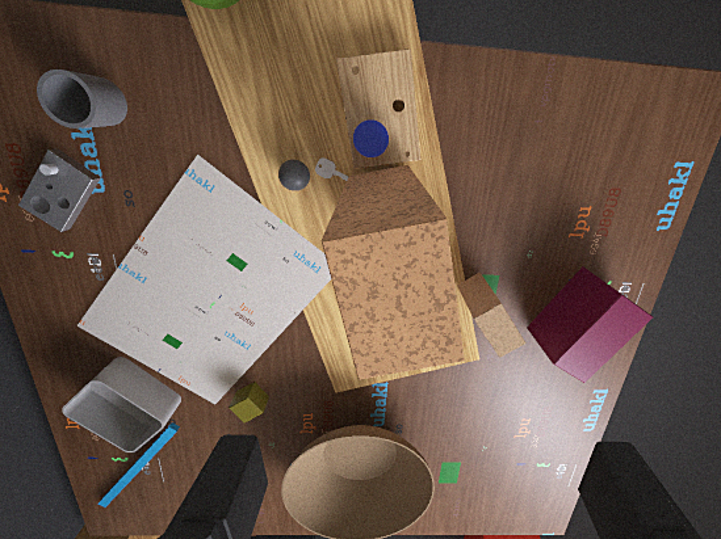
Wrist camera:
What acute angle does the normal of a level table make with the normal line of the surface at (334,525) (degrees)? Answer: 63 degrees
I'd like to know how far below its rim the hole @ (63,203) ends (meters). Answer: 0.012 m
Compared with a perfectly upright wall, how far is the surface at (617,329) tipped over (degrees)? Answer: 90 degrees
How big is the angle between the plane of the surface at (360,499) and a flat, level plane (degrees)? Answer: 45 degrees
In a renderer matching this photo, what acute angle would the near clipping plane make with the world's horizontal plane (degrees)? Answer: 23 degrees
